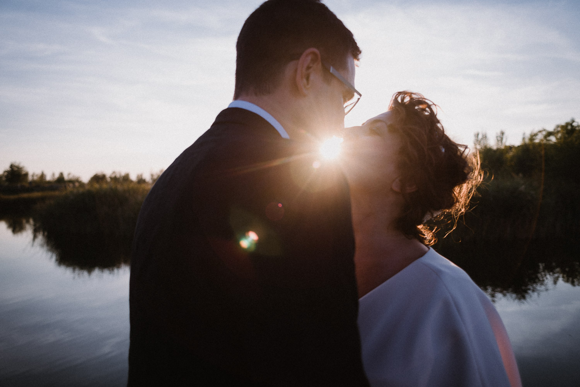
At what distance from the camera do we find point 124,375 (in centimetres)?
488

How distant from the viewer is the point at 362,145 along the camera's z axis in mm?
2805

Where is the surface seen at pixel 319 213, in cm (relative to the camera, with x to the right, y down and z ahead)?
(8, 5, 84)

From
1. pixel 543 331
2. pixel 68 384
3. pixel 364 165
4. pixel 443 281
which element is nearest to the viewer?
pixel 443 281

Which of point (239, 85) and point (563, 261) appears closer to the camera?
point (239, 85)

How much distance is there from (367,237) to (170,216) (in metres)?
2.13

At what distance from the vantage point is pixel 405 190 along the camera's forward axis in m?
2.79

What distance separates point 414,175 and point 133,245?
231cm

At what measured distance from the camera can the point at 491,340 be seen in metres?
1.98

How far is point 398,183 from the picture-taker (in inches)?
110

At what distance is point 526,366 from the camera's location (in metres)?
5.11

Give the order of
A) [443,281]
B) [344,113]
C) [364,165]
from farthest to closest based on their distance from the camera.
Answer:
[364,165]
[443,281]
[344,113]

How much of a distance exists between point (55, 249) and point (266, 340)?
15.6 m

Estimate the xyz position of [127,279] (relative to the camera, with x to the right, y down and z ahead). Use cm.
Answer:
(-506, 269, 973)

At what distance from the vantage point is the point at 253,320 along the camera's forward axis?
0.80 metres

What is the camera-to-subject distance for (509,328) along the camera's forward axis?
648 centimetres

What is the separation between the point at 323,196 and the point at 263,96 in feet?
2.22

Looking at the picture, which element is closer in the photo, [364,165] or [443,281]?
[443,281]

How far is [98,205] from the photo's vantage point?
15188 mm

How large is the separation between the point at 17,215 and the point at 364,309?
127 feet

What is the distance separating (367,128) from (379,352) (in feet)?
6.13

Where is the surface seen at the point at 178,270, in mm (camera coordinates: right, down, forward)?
(-316, 219, 889)

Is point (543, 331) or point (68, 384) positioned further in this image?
point (543, 331)
